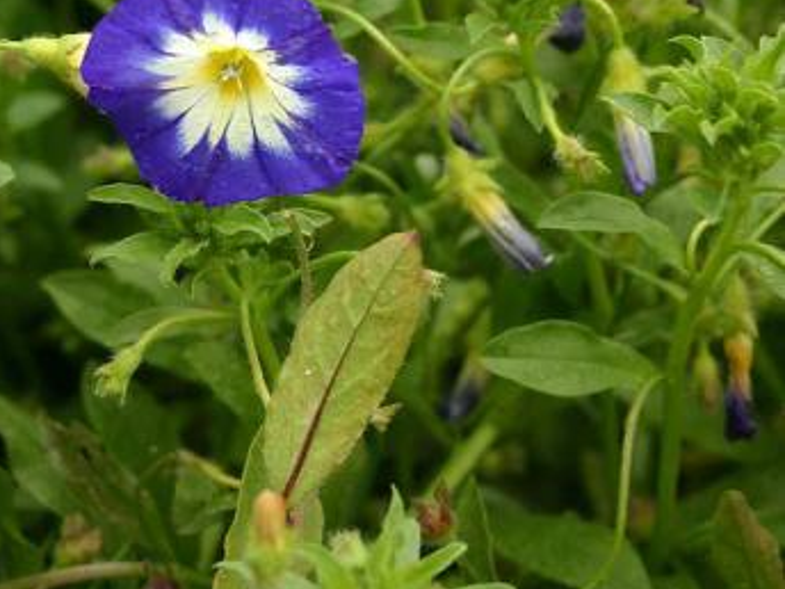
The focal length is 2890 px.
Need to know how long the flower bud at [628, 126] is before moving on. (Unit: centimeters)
Best guess, 2.0 cm.
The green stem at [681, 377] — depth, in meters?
Its depth is about 0.404 m.
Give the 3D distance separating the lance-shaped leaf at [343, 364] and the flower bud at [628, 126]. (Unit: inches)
Just about 2.3 in.
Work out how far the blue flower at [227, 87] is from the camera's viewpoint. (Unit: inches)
15.8 in.
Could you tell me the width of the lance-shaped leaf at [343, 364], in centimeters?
Just about 1.3 cm.
